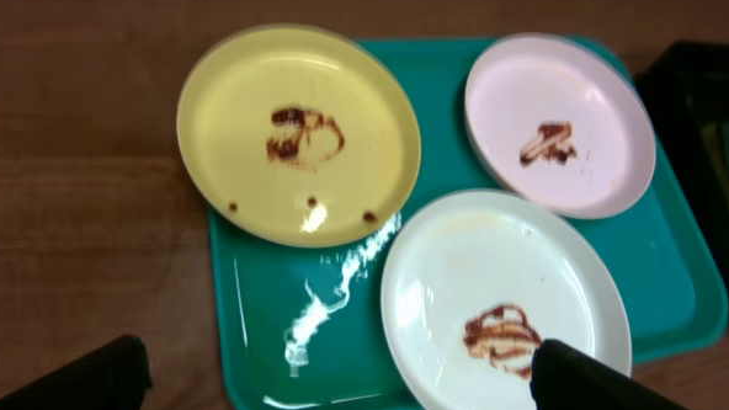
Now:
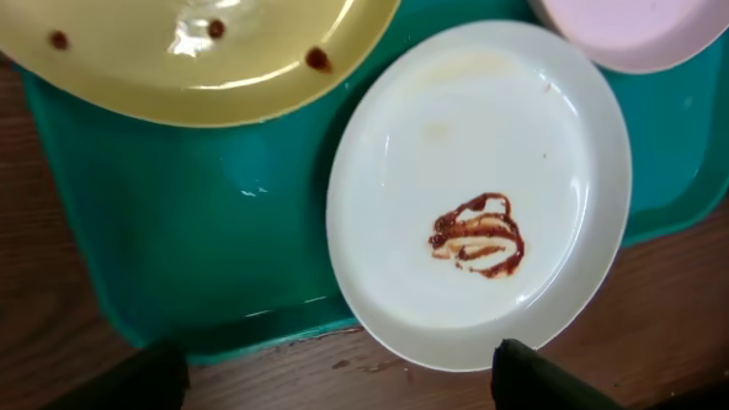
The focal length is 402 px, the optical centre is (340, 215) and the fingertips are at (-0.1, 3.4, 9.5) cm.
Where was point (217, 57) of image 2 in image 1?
[312, 216]
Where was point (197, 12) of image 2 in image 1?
[303, 194]
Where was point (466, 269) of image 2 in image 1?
[500, 368]
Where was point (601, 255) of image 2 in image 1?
[619, 353]
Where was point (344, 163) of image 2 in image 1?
[390, 284]
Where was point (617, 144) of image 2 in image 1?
[595, 265]
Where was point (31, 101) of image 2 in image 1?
[211, 238]
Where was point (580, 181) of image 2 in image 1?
[579, 297]
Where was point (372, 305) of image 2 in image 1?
[426, 394]
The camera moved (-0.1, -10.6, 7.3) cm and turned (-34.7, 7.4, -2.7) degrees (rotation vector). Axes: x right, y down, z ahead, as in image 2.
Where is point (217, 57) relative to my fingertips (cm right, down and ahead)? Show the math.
In image 1: (312, 216)
Lens distortion: small
With the camera's turn undone = (312, 216) rotated by (34.7, -7.4, 2.7) degrees = (252, -69)
Shift in y = -69 − 57 = -126 px
Pixels from centre = -69 − 215 = -284 px
Depth = (focal length × move down − pixels from centre × move ahead) ÷ shift = (402 × (-10.6) − (-284) × 7.3) ÷ (-126) = (-4261.2 − (-2073.2)) ÷ (-126) = -2188 ÷ (-126) = 17.4 cm
Right of the camera = (x − centre x) × depth ÷ focal length = (217 − 340) × 17.4 ÷ 402 = -5.3 cm
Down from the camera = (y − centre y) × depth ÷ focal length = (57 − 215) × 17.4 ÷ 402 = -6.8 cm
Offset = (right, down, depth) − fingertips = (-5.3, -6.8, 17.4) − (-0.1, 3.4, 9.5) = (-5.2, -10.2, 7.9) cm
Between the fingers? no
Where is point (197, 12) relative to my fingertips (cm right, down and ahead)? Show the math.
In image 1: (303, 194)
Lens distortion: small
With the camera's turn undone = (303, 194) rotated by (34.7, -7.4, 2.7) degrees = (239, -104)
Shift in y = -104 − 12 = -116 px
Pixels from centre = -104 − 215 = -319 px
Depth = (focal length × move down − pixels from centre × move ahead) ÷ shift = (402 × (-10.6) − (-319) × 7.3) ÷ (-116) = (-4261.2 − (-2328.7)) ÷ (-116) = -1932.5 ÷ (-116) = 16.7 cm
Right of the camera ≈ -6.0 cm
Down from the camera ≈ -8.6 cm
Offset = (right, down, depth) − fingertips = (-6.0, -8.6, 16.7) − (-0.1, 3.4, 9.5) = (-5.9, -12.0, 7.2) cm
Between the fingers? no
